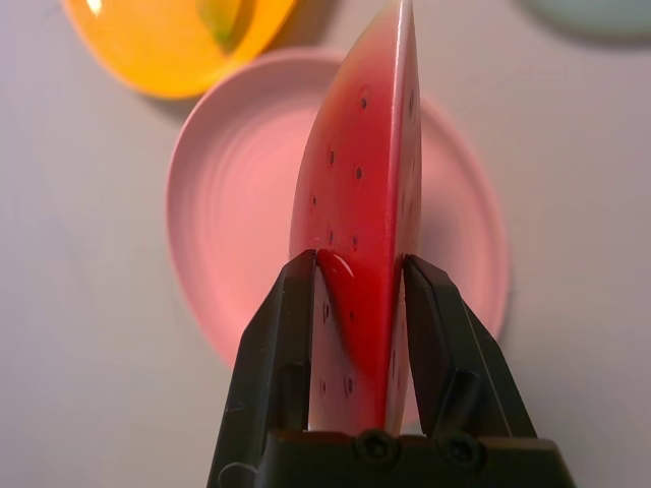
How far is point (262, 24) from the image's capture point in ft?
0.618

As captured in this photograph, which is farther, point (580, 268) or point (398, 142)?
point (580, 268)

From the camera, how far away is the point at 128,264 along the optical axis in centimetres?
32.7

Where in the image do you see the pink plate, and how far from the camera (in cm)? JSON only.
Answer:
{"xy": [244, 193], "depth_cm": 23.2}

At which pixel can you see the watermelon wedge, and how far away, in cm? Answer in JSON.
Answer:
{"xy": [363, 234], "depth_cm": 10.1}

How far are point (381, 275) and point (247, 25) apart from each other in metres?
0.161

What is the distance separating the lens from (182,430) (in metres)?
0.351

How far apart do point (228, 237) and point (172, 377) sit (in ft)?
0.546

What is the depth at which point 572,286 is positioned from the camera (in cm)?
15.9

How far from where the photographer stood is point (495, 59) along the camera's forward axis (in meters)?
0.154

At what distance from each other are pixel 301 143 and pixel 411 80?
119mm

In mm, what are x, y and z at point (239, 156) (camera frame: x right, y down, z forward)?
(-48, -51, 226)

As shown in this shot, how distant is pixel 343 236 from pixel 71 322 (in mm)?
406

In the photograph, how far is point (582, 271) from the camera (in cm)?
15.7

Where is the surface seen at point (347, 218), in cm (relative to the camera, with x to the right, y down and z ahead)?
(0.6, -0.8, 10.9)

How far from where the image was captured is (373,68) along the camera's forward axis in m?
0.097

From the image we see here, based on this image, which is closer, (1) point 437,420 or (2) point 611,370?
(1) point 437,420

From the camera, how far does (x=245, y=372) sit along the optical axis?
8.1 centimetres
